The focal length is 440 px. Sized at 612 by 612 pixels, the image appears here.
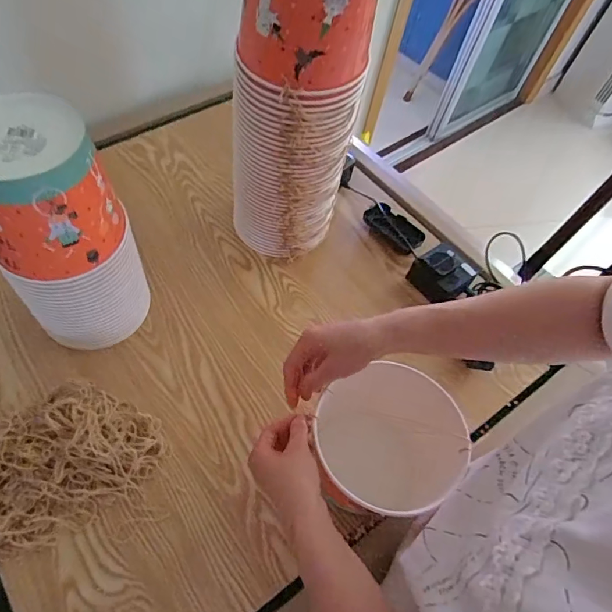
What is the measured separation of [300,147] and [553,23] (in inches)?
84.40

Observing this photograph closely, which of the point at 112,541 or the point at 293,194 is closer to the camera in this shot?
the point at 112,541

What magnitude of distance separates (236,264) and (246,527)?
396 mm

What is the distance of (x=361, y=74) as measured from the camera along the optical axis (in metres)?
0.535

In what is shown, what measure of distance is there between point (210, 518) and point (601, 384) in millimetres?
422

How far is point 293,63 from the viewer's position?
0.487m

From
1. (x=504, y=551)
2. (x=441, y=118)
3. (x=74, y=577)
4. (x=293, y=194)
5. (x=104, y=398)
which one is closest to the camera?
(x=504, y=551)

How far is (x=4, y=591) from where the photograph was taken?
1.438 ft

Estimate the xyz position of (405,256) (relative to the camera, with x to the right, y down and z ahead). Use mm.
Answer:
(162, -81, 774)

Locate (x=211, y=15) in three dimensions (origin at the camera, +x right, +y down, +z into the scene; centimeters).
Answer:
(-20.7, -61.5, 96.2)

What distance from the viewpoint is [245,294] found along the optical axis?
27.41 inches

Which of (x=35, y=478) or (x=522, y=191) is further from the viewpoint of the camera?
(x=522, y=191)

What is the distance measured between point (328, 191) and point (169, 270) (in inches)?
10.77

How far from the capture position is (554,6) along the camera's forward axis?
6.763ft

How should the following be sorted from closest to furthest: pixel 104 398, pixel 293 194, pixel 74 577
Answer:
pixel 74 577, pixel 104 398, pixel 293 194

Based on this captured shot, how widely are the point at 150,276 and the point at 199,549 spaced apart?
0.397m

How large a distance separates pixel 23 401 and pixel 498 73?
2.389 m

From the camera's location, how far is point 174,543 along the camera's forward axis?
0.494 meters

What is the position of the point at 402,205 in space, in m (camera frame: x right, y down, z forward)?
(0.171, -0.182, 0.851)

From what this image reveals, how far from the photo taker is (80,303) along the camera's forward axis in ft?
1.919

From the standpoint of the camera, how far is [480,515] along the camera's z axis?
0.366 metres

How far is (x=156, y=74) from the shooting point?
102.7 cm
